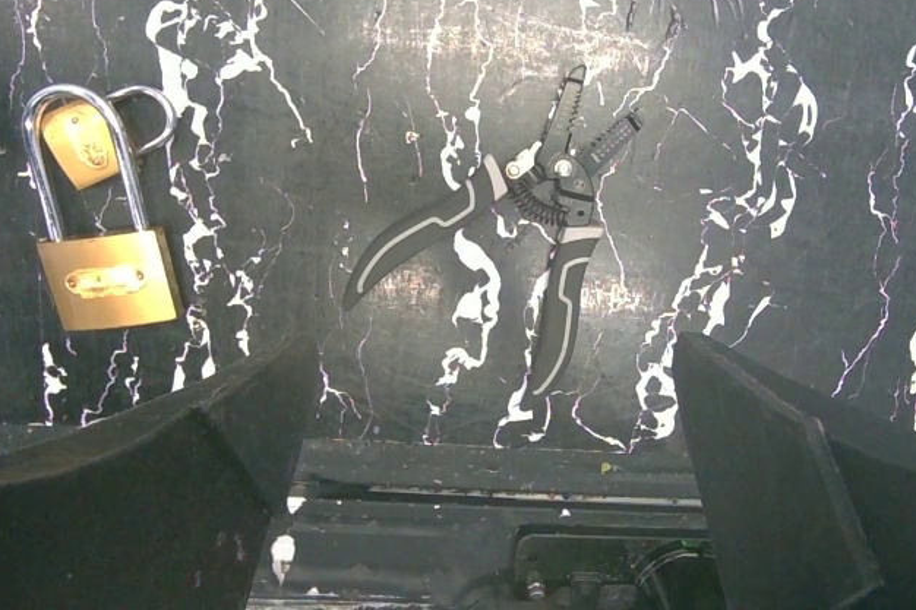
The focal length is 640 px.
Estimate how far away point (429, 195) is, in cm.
31.8
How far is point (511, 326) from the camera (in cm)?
33.5
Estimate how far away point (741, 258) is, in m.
0.336
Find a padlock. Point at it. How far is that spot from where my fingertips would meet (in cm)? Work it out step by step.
Where the fingertips would meet: at (494, 346), depth ≈ 14.9 cm
Padlock: at (107, 272), depth ≈ 29.8 cm
Forward = object depth - fingertip depth = 29.8 - 14.9 = 14.9 cm
Right of the fingertips ≈ -18.5 cm
Down from the fingertips ≈ -1.6 cm
Straight-line distance = √(forward² + right² + down²) = √(14.9² + (-18.5)² + (-1.6)²) = 23.8 cm
